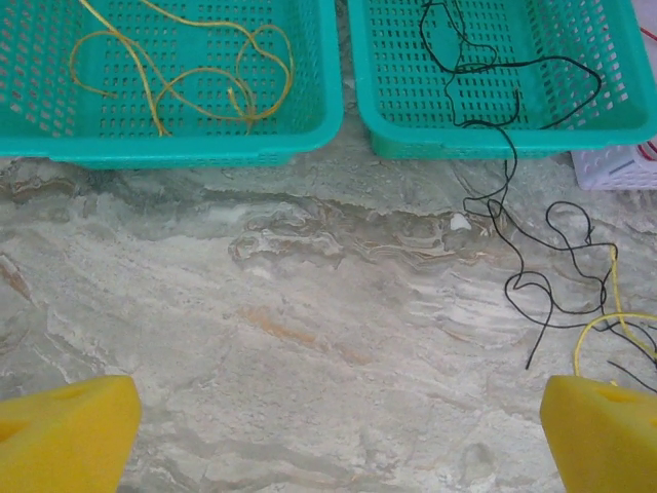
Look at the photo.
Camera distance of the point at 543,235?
Approx. 41.1 centimetres.
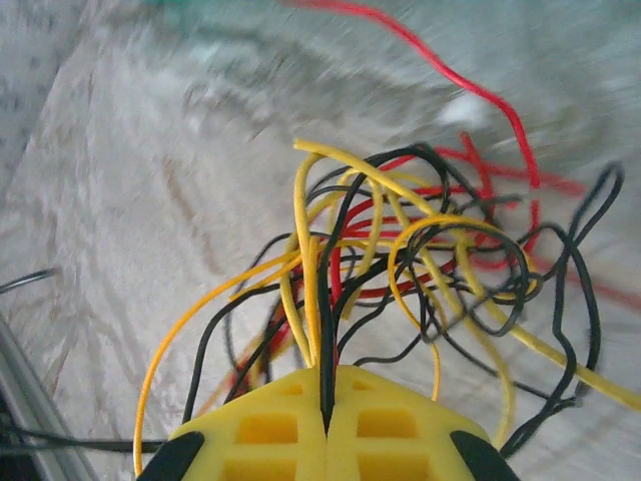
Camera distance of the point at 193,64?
Approx. 31.5 centimetres.
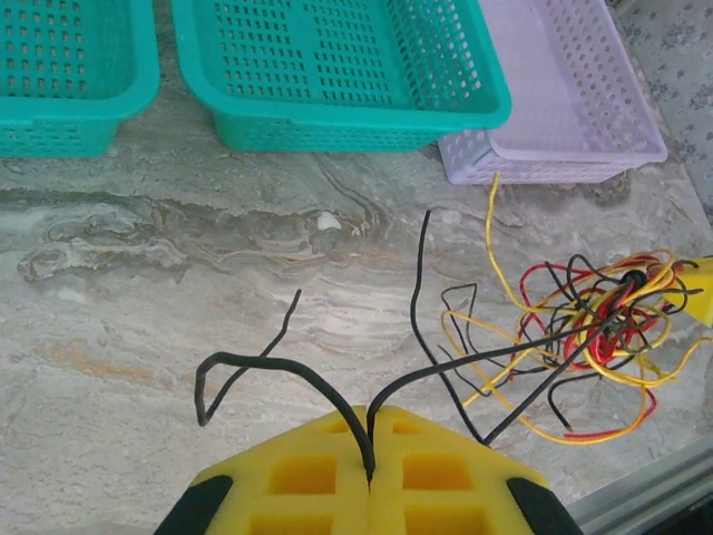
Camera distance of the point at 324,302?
Approx. 36.4 centimetres.
